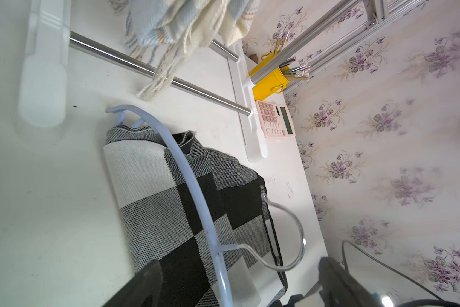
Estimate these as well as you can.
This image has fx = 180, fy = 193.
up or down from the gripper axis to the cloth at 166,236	down
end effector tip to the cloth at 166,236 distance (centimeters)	18.0
